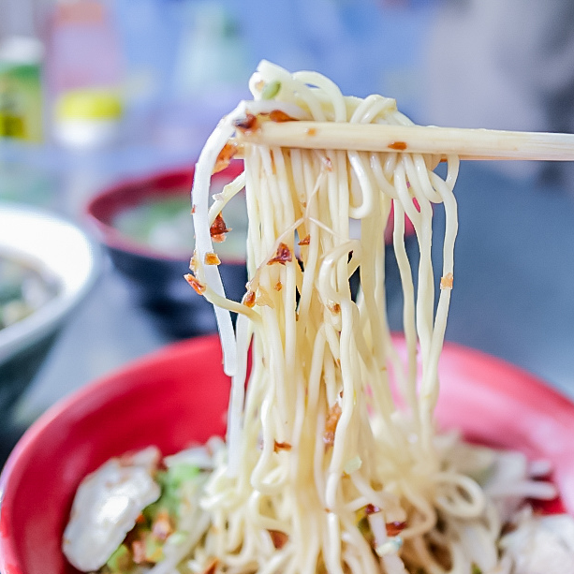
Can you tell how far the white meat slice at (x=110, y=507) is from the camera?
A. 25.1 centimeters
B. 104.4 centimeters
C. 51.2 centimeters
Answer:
A
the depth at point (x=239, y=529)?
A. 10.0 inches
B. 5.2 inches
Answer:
A
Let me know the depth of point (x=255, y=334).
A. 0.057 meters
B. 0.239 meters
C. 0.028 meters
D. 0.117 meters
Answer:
B
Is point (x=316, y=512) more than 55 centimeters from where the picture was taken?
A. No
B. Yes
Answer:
A
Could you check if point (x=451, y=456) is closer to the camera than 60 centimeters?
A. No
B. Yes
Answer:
B
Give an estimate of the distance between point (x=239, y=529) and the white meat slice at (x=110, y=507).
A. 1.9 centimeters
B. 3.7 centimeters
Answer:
B
